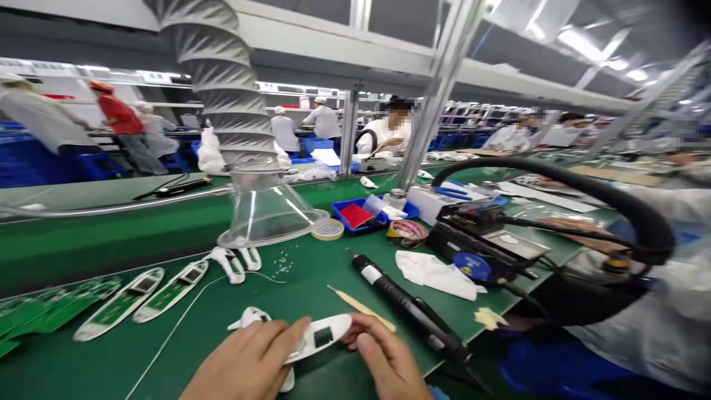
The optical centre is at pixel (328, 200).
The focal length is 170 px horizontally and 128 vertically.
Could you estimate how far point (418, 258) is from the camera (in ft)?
1.192

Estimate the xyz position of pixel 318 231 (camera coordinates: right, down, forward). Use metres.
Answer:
(-0.024, 0.104, 0.434)

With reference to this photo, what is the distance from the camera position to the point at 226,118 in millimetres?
208

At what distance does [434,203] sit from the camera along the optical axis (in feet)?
1.518

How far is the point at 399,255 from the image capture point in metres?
0.370

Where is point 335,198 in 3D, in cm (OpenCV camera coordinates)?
(4.0, -1.6, 92.3)

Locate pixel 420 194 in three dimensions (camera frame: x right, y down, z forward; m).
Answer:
(0.260, -0.023, 0.489)

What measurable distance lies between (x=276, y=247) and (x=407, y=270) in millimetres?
282

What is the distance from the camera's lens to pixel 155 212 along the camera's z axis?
424 mm

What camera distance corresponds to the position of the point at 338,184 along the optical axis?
88.2 centimetres

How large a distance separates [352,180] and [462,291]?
74.7 centimetres

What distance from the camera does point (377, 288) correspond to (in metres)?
0.300

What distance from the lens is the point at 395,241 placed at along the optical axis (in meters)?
0.409

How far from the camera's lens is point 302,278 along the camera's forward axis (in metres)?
0.324
